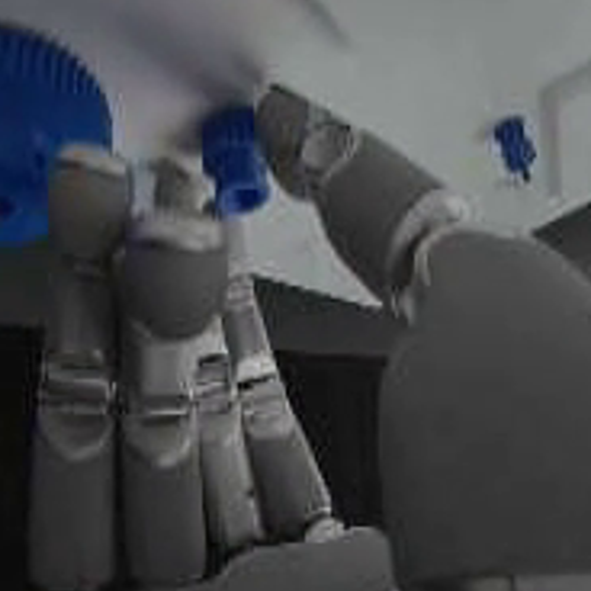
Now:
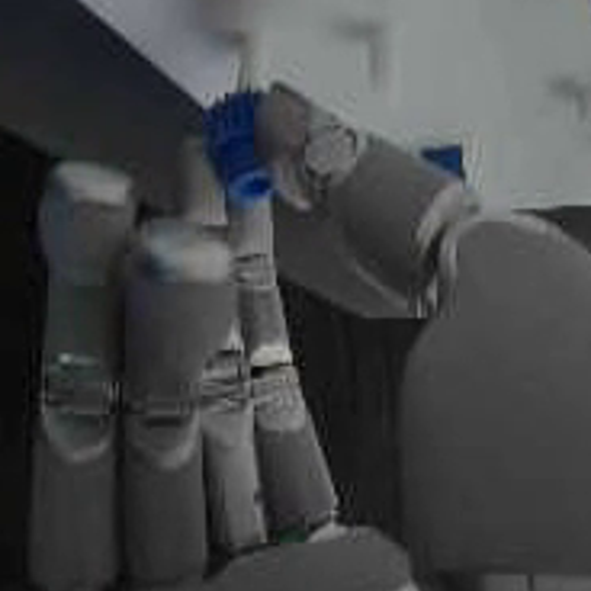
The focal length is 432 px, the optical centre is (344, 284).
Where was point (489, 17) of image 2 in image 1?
[446, 179]
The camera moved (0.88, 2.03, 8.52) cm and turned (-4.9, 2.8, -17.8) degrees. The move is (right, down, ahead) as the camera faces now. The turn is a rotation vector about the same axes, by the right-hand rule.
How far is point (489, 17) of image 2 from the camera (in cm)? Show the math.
In image 1: (446, 179)
Lens distortion: too large to triangulate
Depth by eye ≈ 11.2 cm
